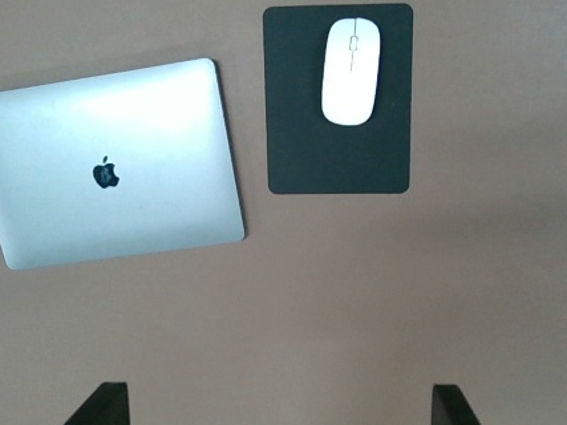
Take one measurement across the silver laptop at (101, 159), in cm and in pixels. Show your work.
Actual size ≈ 20.9 cm
Endpoints: (88, 79), (117, 255)
Apparent size = √((117 - 88)² + (255 - 79)²) = 178 px
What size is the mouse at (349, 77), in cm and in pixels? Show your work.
Actual size ≈ 11.4 cm
Endpoints: (346, 125), (355, 17)
Apparent size = √((355 - 346)² + (125 - 17)²) = 108 px
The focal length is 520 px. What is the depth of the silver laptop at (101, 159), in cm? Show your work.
Distance = focal length · actual size / apparent size = 520 · 20.9 / 178 = 61.1 cm
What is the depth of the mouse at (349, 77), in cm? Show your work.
Distance = focal length · actual size / apparent size = 520 · 11.4 / 108 = 54.9 cm
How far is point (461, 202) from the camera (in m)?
0.598
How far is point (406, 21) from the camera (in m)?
0.556
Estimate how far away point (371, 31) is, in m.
0.546
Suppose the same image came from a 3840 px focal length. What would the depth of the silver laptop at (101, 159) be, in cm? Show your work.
Distance = focal length · actual size / apparent size = 3840 · 20.9 / 178 = 450.9 cm
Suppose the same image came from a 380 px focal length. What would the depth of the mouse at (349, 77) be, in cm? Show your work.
Distance = focal length · actual size / apparent size = 380 · 11.4 / 108 = 40.1 cm
